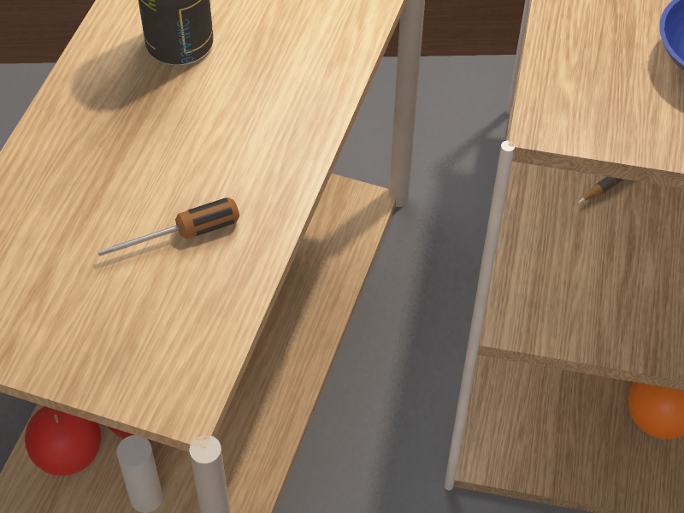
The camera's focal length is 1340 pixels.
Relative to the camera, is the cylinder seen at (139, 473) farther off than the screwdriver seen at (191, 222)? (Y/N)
Y.
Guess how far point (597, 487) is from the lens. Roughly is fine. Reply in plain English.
From where the picture was taken, point (597, 487) is about 1.14m away.
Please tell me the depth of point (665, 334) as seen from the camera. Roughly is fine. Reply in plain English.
The depth at point (665, 334) is 0.97m.
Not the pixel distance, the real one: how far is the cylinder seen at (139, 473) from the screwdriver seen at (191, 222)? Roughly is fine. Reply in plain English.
The screwdriver seen at (191, 222) lies at a distance from the cylinder seen at (139, 473) of about 0.25m.
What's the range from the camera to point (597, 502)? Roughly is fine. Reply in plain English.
The image puts point (597, 502) at a depth of 1.14m.
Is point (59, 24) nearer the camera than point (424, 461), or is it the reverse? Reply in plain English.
Of point (59, 24) and point (424, 461), the shallower in depth is point (424, 461).
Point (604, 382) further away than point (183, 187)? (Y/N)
Y.
